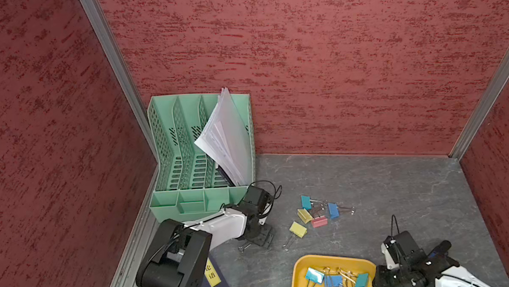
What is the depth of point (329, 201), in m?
1.09
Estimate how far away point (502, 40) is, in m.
0.92
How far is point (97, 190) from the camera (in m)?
0.88
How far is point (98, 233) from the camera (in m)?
0.89
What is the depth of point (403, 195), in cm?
112.1
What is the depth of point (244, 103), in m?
1.06
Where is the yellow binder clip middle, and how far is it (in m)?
(297, 229), 1.005 m
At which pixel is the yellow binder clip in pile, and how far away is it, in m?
(303, 214), 1.034 m
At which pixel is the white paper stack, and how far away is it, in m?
(227, 138), 0.961 m
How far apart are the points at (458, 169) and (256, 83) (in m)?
0.83
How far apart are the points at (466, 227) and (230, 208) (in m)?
0.79
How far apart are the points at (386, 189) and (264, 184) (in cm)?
44.8
